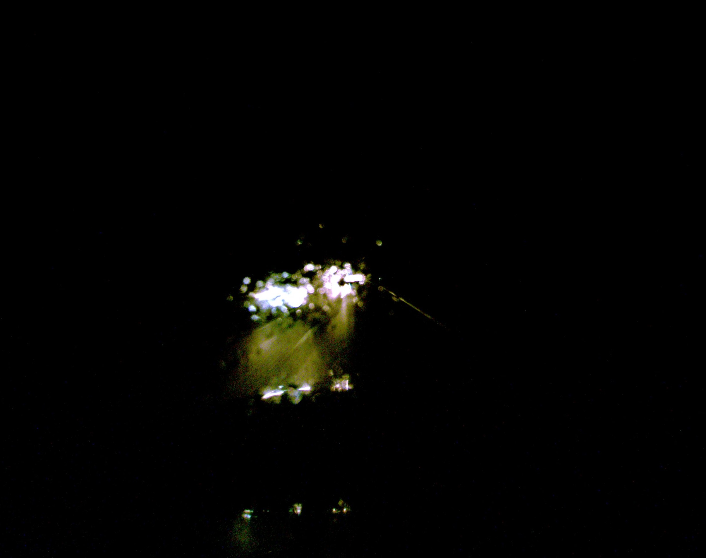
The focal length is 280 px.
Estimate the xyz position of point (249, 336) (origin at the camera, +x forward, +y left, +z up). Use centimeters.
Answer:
(722, 259, -141)

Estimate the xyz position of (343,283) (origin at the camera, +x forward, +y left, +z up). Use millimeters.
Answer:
(40161, 1325, -645)

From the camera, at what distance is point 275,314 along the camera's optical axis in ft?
38.8

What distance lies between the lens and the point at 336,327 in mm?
8189

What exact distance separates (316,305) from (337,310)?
3.12 ft

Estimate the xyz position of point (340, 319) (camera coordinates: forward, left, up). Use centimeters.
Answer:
(969, 41, -134)

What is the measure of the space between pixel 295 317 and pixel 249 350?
6.07 meters

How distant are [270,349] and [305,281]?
6.21m

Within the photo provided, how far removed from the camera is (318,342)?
6.66 m

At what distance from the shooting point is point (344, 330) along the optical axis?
7.67m

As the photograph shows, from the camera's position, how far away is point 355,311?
11963 millimetres

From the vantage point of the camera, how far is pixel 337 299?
17878mm

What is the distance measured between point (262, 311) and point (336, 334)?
5685 mm

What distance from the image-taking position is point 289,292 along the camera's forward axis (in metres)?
12.0

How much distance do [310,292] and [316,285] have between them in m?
0.43

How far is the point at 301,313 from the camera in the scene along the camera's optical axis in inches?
466

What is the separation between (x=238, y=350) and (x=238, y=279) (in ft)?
130

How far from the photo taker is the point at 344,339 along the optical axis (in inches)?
271
